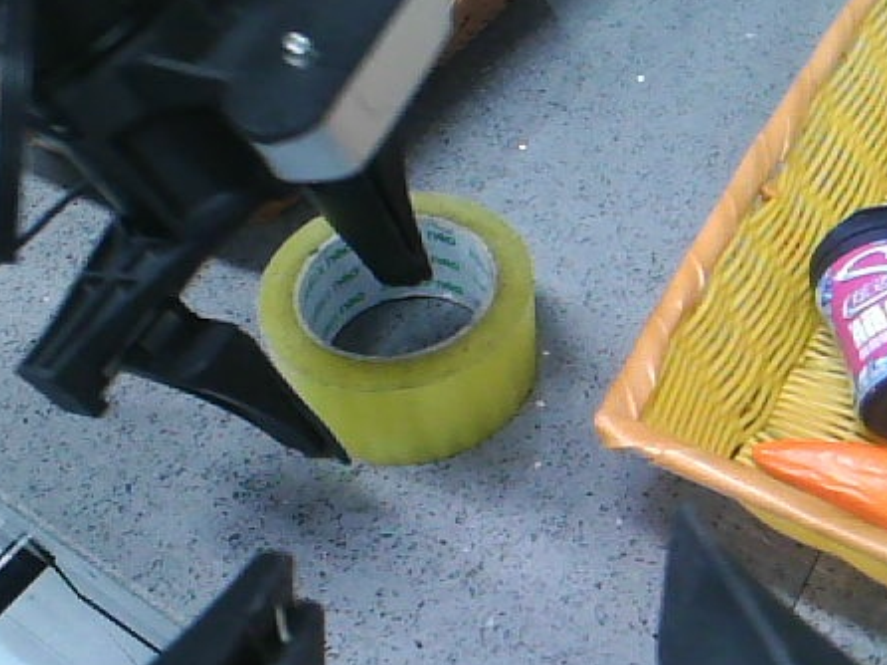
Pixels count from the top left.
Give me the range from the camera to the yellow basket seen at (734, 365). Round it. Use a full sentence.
The scene depth at the yellow basket seen at (734, 365) is 36 cm.
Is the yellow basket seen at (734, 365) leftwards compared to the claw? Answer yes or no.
no
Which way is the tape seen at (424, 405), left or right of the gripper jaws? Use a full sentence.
For alignment with the tape seen at (424, 405), the direction of travel is left.
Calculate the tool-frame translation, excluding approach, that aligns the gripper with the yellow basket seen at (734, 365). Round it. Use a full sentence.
The in-plane displacement from the gripper axis to the yellow basket seen at (734, 365) amounts to 9 cm to the right and 6 cm down.
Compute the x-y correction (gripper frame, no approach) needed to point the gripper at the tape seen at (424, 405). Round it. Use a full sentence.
Aligning the claw with the tape seen at (424, 405) in gripper coordinates takes 2 cm to the left and 8 cm down.
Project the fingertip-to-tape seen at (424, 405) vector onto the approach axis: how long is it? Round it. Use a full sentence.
For the fingertips to be even with the tape seen at (424, 405), the arm must advance 23 cm.
